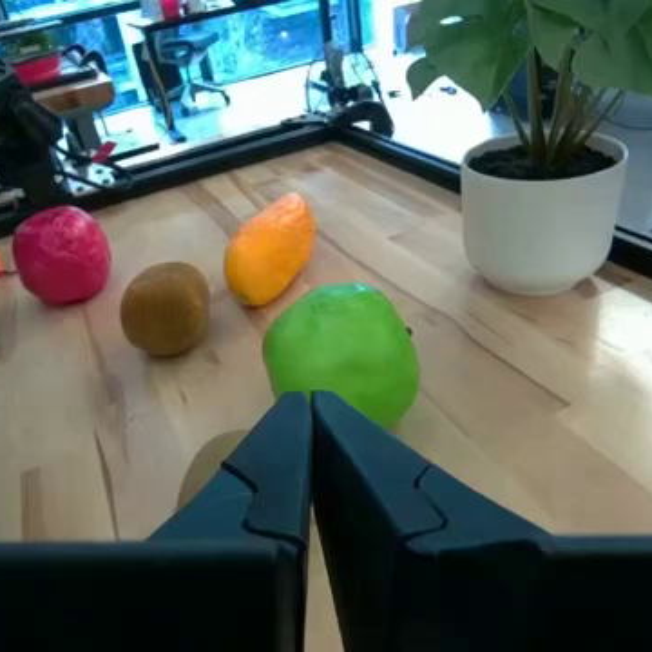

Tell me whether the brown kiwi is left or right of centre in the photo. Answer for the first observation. left
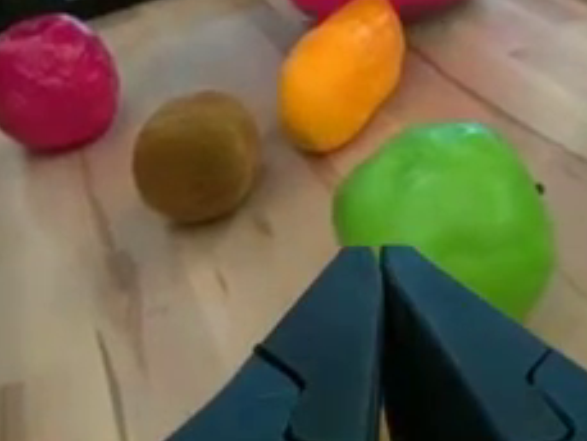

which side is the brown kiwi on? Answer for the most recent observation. left
